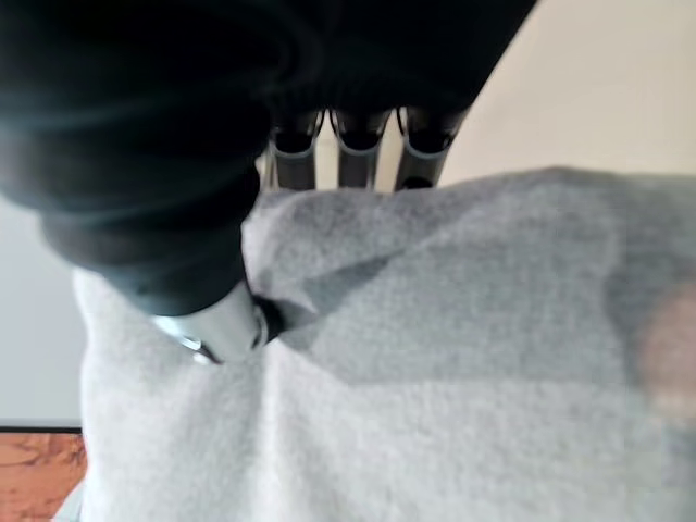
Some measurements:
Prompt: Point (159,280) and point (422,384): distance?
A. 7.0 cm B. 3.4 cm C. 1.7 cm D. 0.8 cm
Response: A.

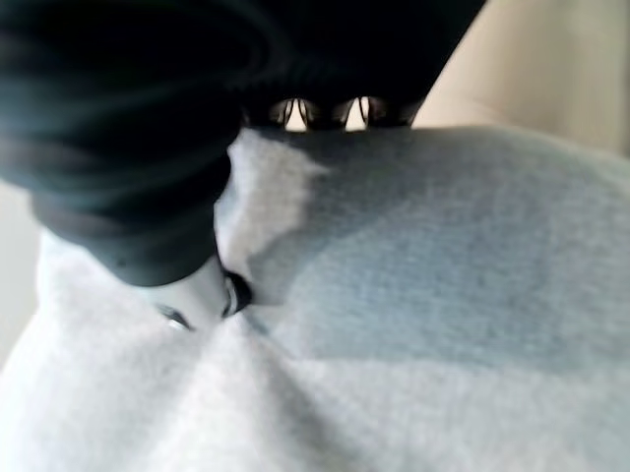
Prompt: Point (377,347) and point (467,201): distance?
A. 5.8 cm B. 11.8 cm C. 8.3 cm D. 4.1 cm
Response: A.

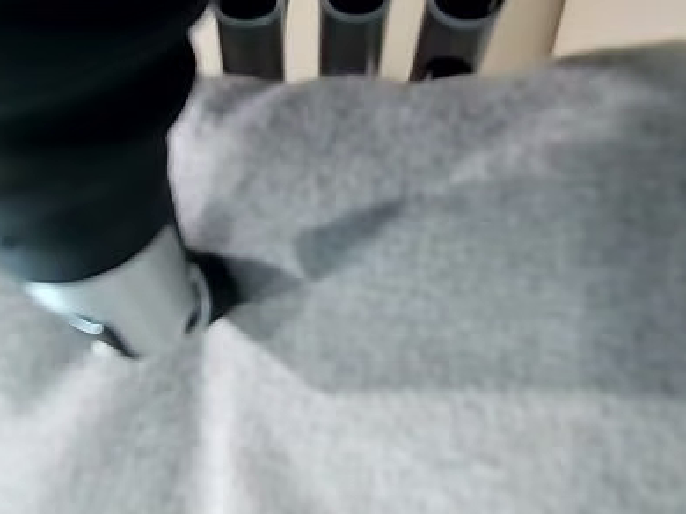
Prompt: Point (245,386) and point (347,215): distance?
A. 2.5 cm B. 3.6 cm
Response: B.

